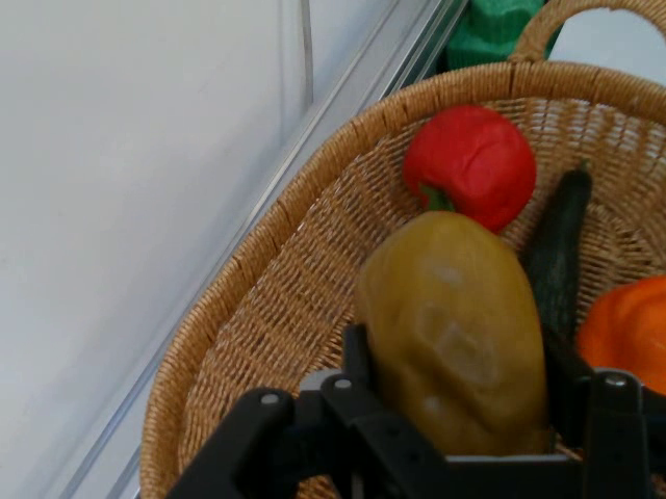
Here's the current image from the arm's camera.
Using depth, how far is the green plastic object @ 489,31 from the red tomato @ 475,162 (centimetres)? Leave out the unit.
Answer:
34.6
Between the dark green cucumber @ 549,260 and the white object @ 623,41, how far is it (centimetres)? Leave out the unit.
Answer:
26.4
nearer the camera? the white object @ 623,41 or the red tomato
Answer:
red tomato
